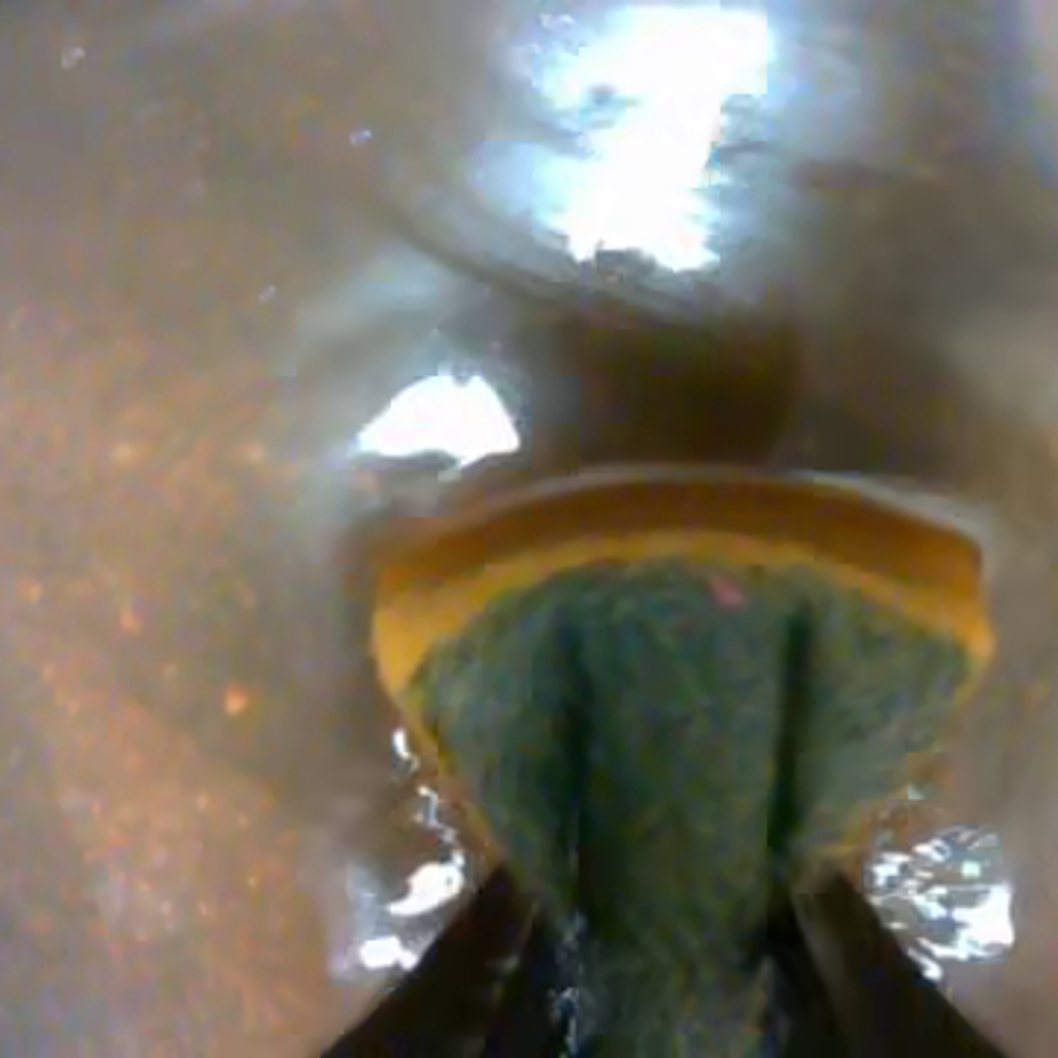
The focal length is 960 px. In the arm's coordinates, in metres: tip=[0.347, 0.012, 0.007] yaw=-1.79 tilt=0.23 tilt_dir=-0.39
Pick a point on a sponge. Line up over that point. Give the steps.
Sponge: at (674, 733)
Going straight down, the gripper lands at: (662, 875)
Offset right in the picture: about 0.000 m
Offset up in the picture: about 0.022 m
Picture right, in the arm's axes = (cos(yaw), sin(yaw)) = (cos(-1.79), sin(-1.79)) = (-0.217, -0.976)
Picture up, in the arm's axes = (-sin(yaw), cos(yaw)) = (0.976, -0.217)
Move = offset right * picture right + offset up * picture up = 0.000 * (-0.217, -0.976) + 0.022 * (0.976, -0.217) = (0.021, -0.005) m
New position = tip + move = (0.347, 0.012) + (0.021, -0.005) = (0.368, 0.007) m
Distance to move = sqrt(0.021^2 + (-0.005)^2) = 0.022 m
Lined up already (within 0.02 m)? 0.022 >= 0.02, so no
